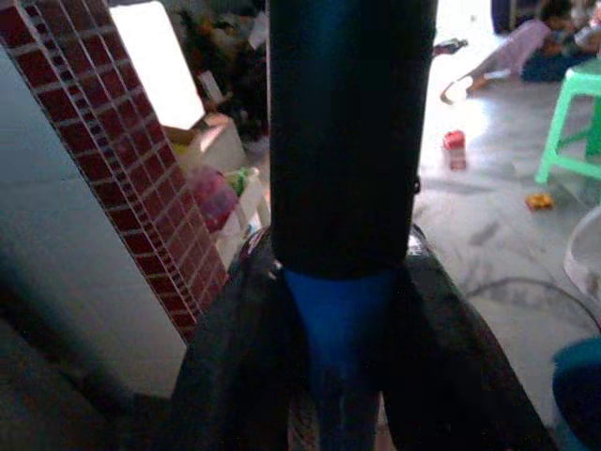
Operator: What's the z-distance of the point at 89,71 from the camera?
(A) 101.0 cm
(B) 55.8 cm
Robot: B
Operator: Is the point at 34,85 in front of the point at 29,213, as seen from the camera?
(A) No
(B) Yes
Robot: B
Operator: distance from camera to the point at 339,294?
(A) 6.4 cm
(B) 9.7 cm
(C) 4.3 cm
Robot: A
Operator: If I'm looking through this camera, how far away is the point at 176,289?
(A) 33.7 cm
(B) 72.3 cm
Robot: B
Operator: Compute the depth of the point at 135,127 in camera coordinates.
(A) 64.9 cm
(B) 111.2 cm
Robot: A
